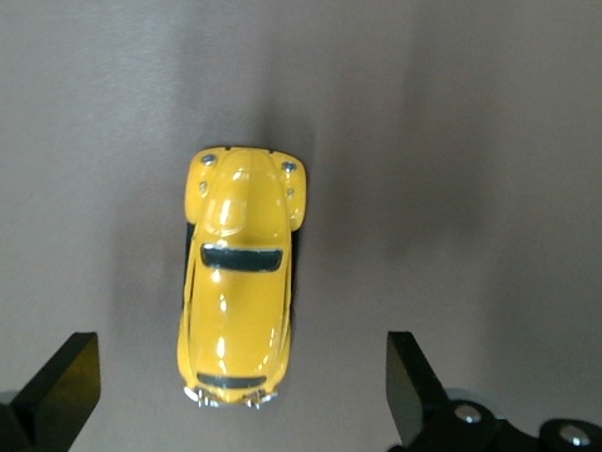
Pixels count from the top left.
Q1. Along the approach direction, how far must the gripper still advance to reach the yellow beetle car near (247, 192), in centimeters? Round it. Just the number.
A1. 2

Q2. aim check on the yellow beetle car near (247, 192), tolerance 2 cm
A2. No

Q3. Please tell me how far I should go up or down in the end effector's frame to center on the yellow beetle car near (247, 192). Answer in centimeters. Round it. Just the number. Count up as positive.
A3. 5

